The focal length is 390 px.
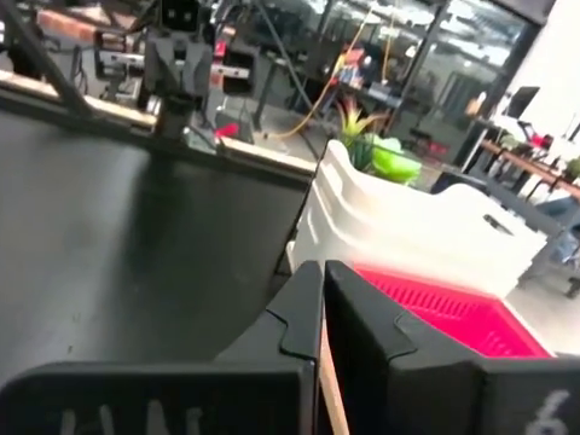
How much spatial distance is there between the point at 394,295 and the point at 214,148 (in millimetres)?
487

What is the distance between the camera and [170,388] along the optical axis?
0.035 m

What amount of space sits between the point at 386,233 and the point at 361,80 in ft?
12.715

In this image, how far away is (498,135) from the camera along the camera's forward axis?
337.6cm

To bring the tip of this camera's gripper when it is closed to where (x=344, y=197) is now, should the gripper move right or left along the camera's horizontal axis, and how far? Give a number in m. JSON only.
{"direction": "right", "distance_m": 0.035}

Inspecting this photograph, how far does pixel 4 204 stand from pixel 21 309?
0.157m

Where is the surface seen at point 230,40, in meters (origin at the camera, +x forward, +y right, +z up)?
(0.472, -0.072, 0.212)

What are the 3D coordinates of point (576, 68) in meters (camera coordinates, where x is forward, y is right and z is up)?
(3.789, 2.793, 1.451)

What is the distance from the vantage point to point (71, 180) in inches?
18.99

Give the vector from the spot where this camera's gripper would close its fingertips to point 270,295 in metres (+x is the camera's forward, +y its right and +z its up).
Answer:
(0.313, -0.032, -0.065)

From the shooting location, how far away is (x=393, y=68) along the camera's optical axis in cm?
388.0

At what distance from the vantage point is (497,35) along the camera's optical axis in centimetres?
383.4

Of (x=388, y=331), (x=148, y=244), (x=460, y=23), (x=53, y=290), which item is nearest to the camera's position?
(x=388, y=331)

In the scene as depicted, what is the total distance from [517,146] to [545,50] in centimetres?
141.2

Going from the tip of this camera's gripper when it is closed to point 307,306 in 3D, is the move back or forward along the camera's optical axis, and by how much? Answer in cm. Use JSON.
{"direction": "back", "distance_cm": 3.2}

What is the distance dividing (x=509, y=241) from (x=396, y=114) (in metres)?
3.974

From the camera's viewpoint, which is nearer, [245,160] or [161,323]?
[161,323]

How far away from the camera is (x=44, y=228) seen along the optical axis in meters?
0.387

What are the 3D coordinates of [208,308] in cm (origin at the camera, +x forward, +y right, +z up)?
(37.1, -7.7, -8.6)

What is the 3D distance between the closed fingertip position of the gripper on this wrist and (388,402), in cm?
5.2

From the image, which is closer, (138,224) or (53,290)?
(53,290)

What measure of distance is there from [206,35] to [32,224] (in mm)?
276

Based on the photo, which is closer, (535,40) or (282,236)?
(282,236)

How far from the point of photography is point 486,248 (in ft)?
1.107

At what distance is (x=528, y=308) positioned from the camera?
2702 millimetres

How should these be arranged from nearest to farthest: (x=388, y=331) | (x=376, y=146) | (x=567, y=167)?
(x=388, y=331), (x=376, y=146), (x=567, y=167)

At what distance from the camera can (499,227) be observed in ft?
1.378
